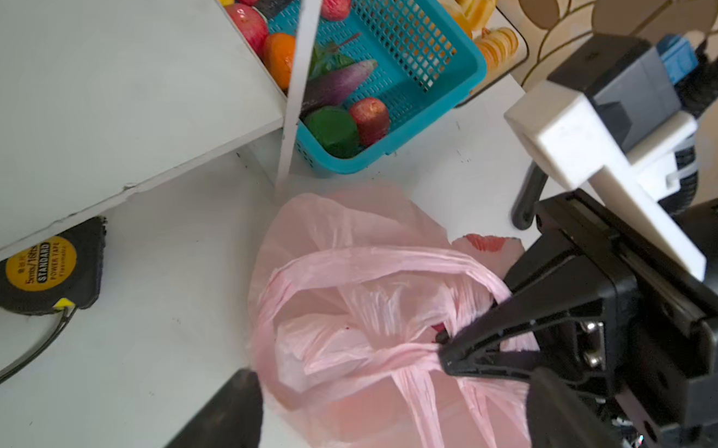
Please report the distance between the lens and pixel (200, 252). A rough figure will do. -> ~15 inches
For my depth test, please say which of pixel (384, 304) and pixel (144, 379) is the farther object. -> pixel (144, 379)
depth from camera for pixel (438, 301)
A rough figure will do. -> ~6 inches
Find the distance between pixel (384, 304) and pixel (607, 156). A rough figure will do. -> ~4 inches
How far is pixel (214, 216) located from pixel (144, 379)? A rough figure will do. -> ~6 inches
